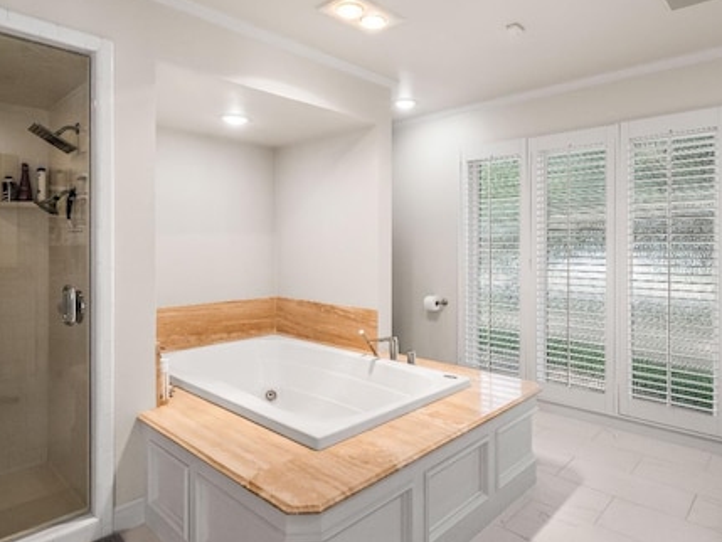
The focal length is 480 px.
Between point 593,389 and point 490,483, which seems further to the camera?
point 593,389

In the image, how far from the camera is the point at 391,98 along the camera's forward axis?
3.61 m

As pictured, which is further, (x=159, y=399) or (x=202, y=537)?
(x=159, y=399)

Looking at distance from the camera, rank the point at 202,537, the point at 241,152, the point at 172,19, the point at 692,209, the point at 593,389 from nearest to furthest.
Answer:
the point at 202,537 < the point at 172,19 < the point at 692,209 < the point at 593,389 < the point at 241,152

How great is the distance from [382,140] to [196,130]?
1.45 meters

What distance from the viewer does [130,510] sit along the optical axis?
234cm

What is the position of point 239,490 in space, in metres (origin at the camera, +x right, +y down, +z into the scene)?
(-0.43, 0.78, 1.77)

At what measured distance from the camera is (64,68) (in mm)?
2201

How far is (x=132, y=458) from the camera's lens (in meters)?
2.34

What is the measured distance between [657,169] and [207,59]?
111 inches

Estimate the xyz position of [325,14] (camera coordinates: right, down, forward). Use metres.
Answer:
(-0.18, -1.33, 2.46)

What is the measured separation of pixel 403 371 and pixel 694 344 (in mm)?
1856

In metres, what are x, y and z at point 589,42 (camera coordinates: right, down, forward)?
(1.36, -1.36, 2.74)

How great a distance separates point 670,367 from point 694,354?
0.57ft

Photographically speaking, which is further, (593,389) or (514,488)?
(593,389)

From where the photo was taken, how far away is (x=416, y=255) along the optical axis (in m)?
4.40

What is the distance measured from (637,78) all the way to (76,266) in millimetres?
3540

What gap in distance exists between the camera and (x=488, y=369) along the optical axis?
3.92 metres

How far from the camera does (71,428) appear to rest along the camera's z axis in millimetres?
2370

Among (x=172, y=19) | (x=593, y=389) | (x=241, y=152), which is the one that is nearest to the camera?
(x=172, y=19)

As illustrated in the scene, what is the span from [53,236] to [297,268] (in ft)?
6.38

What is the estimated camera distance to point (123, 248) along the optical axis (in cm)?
227

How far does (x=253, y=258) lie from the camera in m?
4.21
